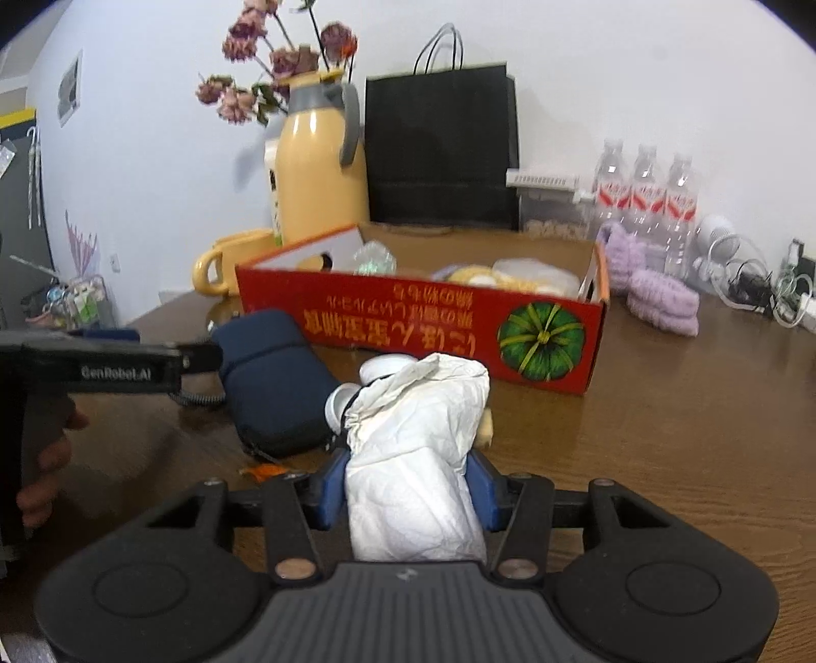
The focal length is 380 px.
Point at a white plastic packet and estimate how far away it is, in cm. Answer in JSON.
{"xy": [412, 424], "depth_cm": 12.1}
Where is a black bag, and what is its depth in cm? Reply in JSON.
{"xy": [440, 132], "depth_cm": 51.4}
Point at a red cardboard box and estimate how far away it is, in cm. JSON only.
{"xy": [539, 341], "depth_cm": 24.0}
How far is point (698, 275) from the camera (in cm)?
49.7
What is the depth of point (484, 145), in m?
0.49
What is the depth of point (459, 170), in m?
0.53
